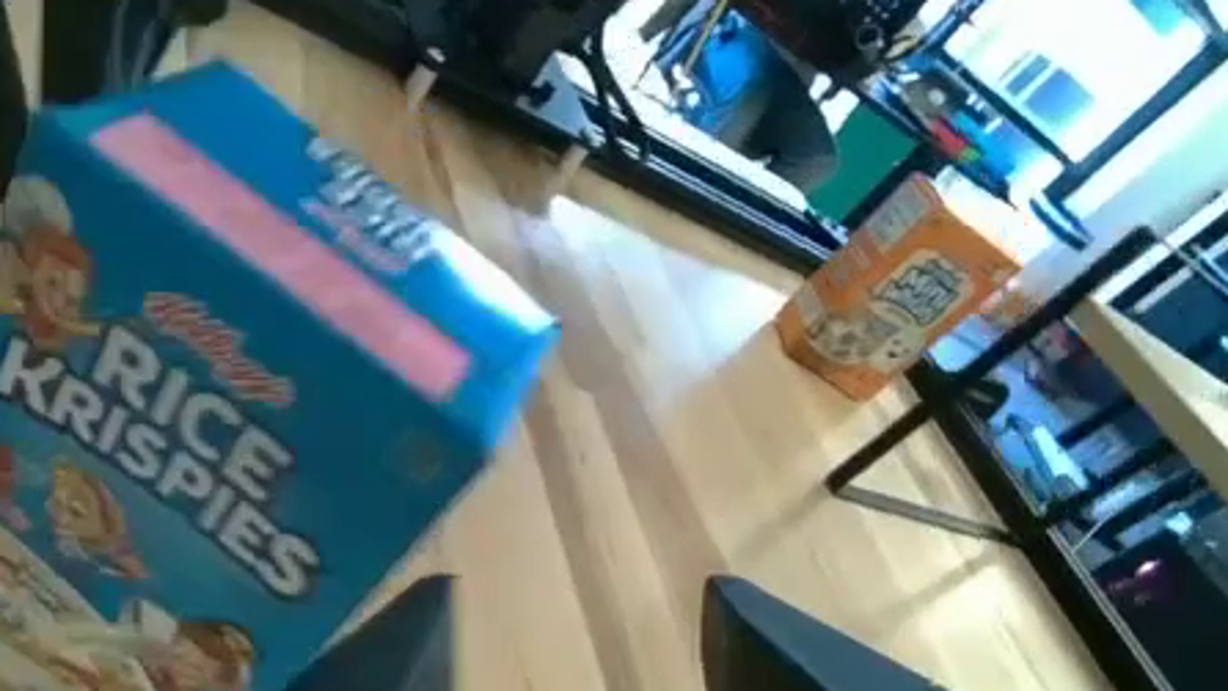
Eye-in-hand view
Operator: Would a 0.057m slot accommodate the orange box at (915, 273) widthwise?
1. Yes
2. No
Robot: 2
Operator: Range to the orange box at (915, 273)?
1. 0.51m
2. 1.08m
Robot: 1
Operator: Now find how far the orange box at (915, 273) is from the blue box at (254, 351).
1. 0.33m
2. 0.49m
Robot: 2
